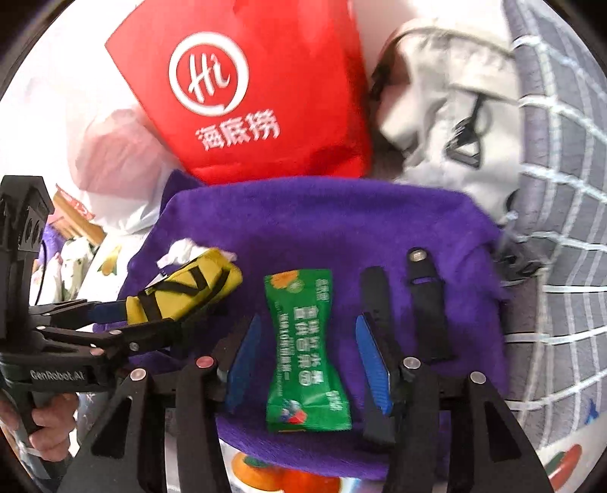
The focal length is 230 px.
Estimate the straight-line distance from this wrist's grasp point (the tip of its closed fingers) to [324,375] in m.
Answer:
0.045

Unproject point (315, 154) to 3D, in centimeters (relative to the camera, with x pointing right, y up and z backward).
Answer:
(0.6, 9.3, -19.6)

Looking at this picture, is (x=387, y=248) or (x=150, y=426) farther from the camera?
(x=387, y=248)

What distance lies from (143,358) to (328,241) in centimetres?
20.3

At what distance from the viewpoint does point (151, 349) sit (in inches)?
4.37

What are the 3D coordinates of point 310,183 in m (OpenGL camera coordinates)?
(0.001, 0.068, -0.205)

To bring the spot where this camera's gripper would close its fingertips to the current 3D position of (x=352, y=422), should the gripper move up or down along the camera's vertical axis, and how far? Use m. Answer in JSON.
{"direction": "down", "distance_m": 0.071}

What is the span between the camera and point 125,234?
0.310 metres

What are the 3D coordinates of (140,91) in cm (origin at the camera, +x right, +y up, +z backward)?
(-18.1, 17.9, -15.2)

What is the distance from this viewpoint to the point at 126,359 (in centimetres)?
9.4

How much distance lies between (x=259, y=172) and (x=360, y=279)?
14.9cm

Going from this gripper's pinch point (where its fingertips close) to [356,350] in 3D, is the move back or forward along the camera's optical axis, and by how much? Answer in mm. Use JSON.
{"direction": "forward", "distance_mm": 21}

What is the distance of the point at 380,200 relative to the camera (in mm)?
188

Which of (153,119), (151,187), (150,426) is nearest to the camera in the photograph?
(150,426)

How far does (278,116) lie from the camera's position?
16.9cm

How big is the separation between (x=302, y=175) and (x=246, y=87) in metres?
0.102

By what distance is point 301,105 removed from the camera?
15.7 cm

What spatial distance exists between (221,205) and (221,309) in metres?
0.112

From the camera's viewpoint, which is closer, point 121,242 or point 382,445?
point 382,445

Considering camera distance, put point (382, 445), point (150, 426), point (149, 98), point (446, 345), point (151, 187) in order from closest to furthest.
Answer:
point (150, 426) < point (382, 445) < point (446, 345) < point (149, 98) < point (151, 187)

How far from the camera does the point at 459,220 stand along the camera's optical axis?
0.502 feet

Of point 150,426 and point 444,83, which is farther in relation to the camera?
point 444,83

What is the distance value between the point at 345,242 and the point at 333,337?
0.080m

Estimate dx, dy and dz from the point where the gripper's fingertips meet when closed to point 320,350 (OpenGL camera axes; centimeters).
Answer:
(0.7, -2.7, -2.3)

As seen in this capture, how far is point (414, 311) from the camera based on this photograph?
153 mm

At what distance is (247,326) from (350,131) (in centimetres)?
16.7

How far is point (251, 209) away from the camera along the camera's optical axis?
0.742ft
